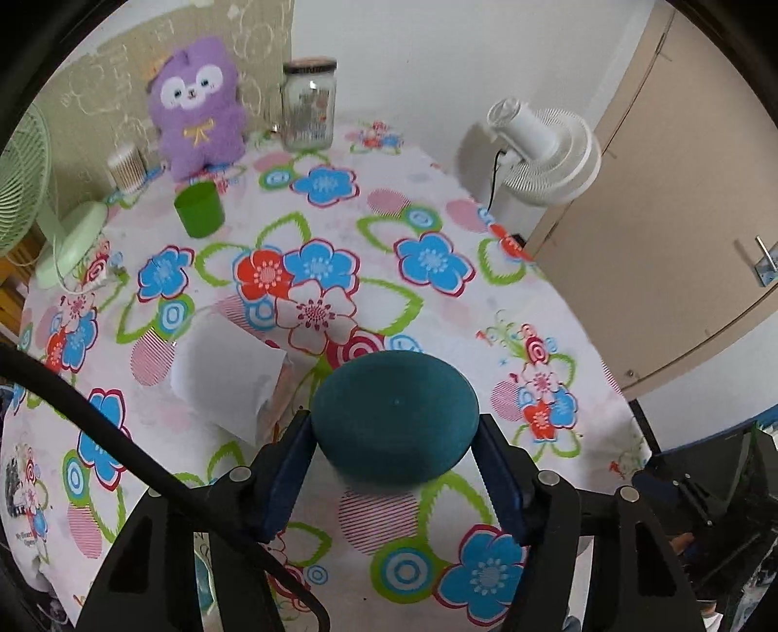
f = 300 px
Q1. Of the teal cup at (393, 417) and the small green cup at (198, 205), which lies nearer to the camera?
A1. teal cup

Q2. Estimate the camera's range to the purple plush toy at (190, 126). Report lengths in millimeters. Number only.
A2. 254

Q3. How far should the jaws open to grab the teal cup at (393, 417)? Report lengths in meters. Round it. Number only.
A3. 0.06

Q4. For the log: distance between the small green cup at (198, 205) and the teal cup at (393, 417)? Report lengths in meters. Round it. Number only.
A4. 0.29

